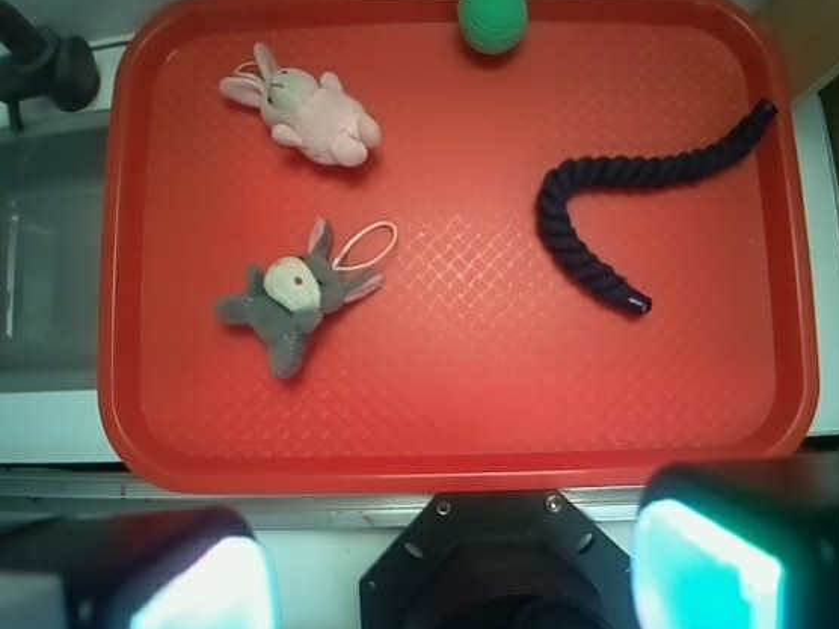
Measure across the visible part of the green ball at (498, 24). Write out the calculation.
Real size ≈ 3.9 cm
Edge pixels: (459, 24), (527, 24)
Apparent size = 527 - 459 = 68 px
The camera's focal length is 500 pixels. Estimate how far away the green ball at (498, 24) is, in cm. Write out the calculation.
Distance = focal length · real size / apparent size = 500 · 3.9 / 68 = 28.7 cm
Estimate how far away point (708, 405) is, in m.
0.29
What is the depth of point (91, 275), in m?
0.29
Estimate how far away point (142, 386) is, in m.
0.28
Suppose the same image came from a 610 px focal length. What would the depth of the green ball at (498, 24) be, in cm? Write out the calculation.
Distance = focal length · real size / apparent size = 610 · 3.9 / 68 = 35.0 cm
